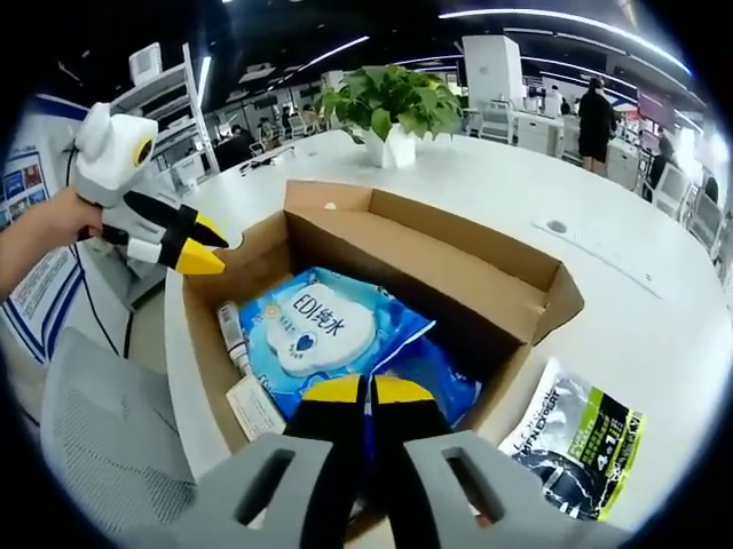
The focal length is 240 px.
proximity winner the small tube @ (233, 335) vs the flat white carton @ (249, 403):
flat white carton
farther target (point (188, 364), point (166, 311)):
point (166, 311)
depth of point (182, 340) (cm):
26
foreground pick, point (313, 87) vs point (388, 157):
point (388, 157)
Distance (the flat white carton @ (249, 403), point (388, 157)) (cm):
62
